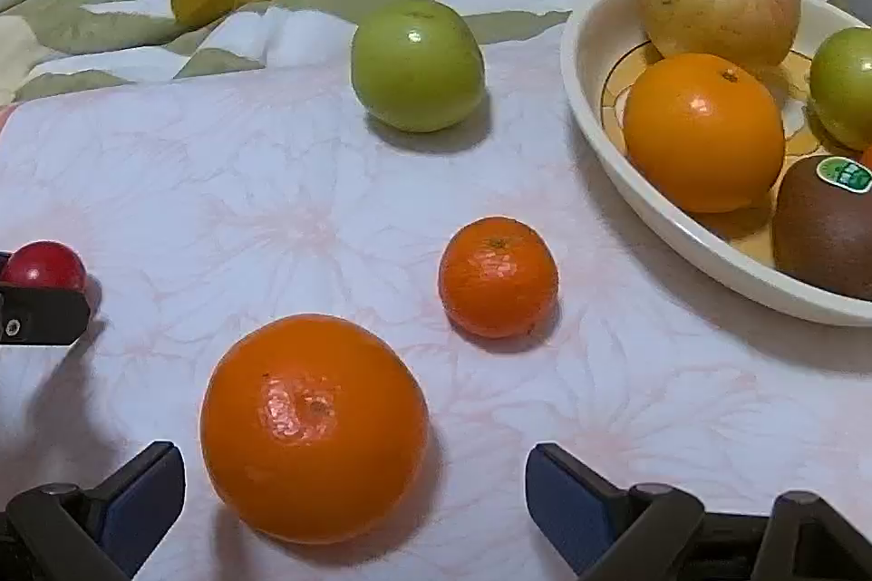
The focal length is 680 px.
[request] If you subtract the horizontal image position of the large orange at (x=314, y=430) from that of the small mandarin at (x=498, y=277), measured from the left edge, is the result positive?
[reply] yes
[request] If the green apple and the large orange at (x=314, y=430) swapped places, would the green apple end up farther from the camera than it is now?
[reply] no
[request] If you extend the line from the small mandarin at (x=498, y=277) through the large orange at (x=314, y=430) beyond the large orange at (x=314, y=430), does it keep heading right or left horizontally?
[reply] left
